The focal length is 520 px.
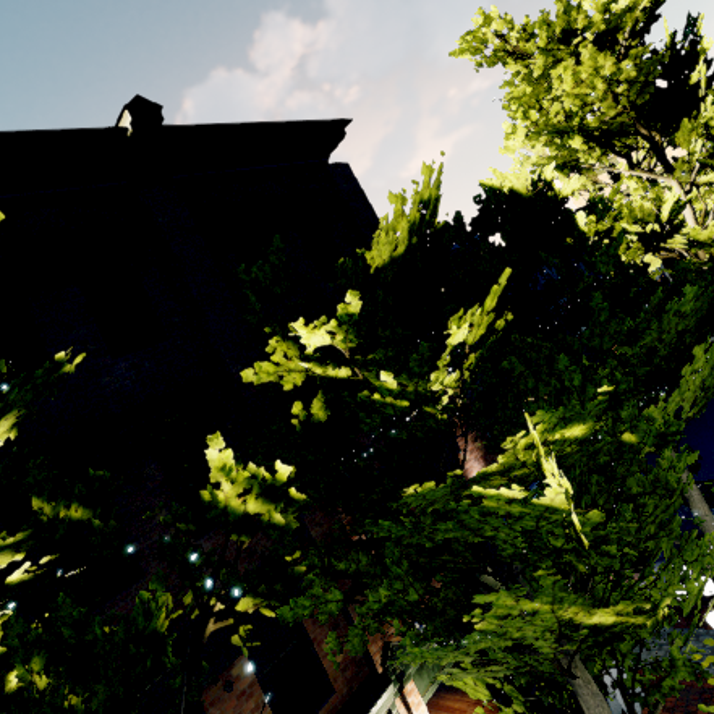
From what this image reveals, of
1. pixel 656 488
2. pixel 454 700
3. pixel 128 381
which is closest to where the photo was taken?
pixel 656 488

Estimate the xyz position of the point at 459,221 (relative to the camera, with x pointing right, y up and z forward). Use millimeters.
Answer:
(1918, 2663, 9987)

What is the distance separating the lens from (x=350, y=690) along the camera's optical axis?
28.6 feet

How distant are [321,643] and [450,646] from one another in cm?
336

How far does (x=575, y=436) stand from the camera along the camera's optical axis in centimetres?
560

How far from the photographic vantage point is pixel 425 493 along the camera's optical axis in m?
5.34

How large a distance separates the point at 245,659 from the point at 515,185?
29.8 feet

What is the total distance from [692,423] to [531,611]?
8.42m

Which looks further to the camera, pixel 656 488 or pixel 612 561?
pixel 656 488

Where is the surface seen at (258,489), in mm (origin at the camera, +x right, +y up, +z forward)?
(-822, -1048, 4282)

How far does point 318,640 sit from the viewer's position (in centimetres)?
860

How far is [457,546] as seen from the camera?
20.0ft

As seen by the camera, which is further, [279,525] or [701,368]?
[701,368]

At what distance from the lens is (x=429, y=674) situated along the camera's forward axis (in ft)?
32.4

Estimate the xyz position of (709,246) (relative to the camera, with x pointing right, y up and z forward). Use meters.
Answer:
(10.22, 3.35, 16.10)

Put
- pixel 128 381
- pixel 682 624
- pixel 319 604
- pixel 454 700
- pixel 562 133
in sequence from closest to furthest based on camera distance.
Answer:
1. pixel 319 604
2. pixel 128 381
3. pixel 682 624
4. pixel 454 700
5. pixel 562 133

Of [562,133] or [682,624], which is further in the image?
[562,133]

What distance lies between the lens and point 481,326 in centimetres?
490

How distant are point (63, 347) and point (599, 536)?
7.15 metres

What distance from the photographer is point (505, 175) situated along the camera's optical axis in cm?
2113

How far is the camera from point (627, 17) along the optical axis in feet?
52.9

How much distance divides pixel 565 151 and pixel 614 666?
1522 cm

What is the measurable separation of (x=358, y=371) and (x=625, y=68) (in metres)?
15.3
